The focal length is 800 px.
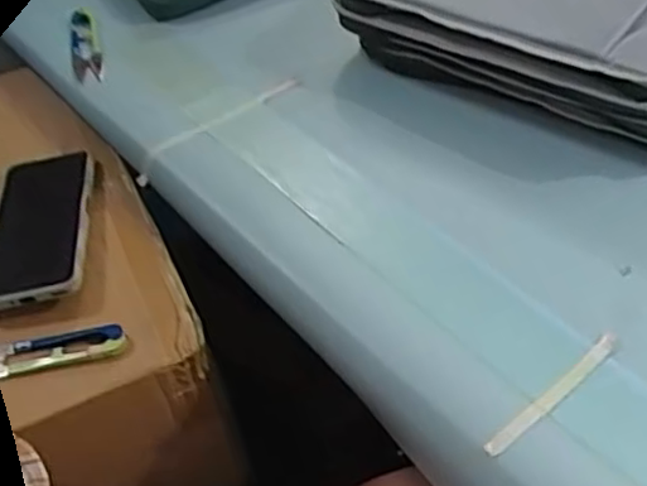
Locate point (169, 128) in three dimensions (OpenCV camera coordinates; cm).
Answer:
(-11.8, -8.8, 61.4)

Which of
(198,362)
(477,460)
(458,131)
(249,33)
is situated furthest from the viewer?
(249,33)

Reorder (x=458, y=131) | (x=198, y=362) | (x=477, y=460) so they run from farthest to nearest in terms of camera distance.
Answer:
(x=458, y=131) > (x=198, y=362) > (x=477, y=460)

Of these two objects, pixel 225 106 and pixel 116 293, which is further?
pixel 225 106

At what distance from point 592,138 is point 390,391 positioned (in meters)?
0.247

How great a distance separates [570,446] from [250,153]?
302 mm

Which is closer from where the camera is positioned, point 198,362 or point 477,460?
point 477,460

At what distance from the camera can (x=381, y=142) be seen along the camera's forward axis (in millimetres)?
599

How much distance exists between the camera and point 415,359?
1.583 feet

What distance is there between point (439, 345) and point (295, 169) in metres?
0.179

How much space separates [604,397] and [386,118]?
266 millimetres

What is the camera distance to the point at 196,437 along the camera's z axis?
585mm

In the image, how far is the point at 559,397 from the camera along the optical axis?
18.14 inches

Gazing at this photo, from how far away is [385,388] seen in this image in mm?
489

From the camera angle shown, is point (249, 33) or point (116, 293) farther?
point (249, 33)

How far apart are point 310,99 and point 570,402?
0.306 meters

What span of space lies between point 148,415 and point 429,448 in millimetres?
186

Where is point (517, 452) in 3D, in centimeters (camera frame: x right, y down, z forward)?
(10.9, 11.7, 44.3)

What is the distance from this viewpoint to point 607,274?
0.517 meters

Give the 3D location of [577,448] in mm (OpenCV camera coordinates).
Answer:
(141, 114, 440)

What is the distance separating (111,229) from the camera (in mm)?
589

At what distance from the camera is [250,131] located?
610 mm

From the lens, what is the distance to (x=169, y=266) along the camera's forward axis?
56.9cm
